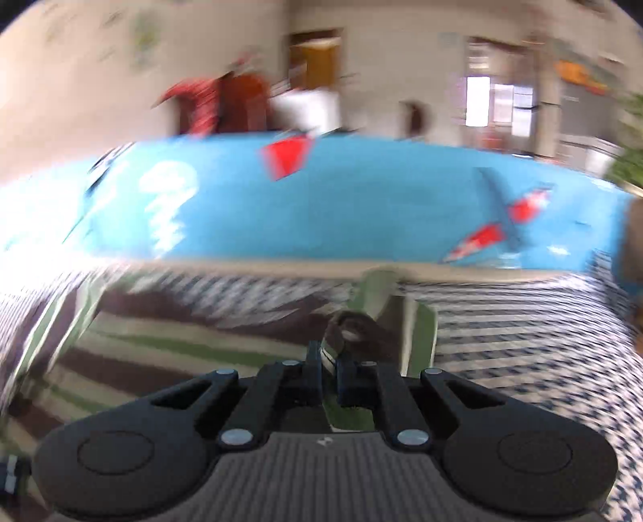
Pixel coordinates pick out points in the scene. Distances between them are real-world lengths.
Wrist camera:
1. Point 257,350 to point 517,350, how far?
24 cm
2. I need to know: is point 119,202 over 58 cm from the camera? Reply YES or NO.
NO
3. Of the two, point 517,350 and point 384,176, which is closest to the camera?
Point 517,350
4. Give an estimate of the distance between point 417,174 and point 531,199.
18 cm
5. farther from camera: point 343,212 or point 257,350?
Point 343,212
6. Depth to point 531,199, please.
35 cm
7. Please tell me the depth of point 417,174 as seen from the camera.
35 cm
